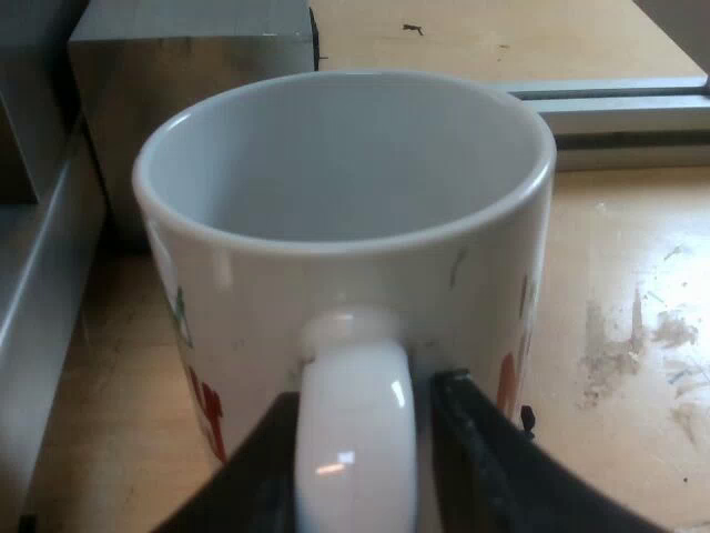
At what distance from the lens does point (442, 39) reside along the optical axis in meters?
0.409

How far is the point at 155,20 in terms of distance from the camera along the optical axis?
22.2cm

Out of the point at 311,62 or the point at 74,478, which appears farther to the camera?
the point at 311,62

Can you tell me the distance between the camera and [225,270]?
0.107 metres

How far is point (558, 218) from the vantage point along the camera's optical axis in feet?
0.911

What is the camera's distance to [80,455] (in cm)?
19.4

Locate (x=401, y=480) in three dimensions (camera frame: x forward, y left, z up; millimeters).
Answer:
(84, -4, -25)

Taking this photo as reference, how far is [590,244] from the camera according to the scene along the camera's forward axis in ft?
0.873

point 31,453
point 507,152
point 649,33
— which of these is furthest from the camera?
point 649,33

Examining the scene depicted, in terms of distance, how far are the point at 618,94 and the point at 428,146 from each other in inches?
6.91

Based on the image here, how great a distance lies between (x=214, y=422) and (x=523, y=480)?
0.076 meters

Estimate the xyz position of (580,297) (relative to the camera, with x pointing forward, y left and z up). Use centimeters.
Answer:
(24.4, -7.7, -0.7)

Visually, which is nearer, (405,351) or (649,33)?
(405,351)

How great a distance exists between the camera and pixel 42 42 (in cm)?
20.4

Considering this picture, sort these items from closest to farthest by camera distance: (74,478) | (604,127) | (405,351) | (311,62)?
1. (405,351)
2. (74,478)
3. (311,62)
4. (604,127)

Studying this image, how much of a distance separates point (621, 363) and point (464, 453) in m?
0.153

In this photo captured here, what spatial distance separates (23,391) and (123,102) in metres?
0.102

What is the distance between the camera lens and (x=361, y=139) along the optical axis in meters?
0.165

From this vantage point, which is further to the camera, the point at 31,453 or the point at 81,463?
the point at 81,463

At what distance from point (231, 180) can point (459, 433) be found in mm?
93

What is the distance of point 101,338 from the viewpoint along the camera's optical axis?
0.745 feet

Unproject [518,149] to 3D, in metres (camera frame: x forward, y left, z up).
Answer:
(0.140, -0.032, 0.027)

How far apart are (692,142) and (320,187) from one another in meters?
0.204
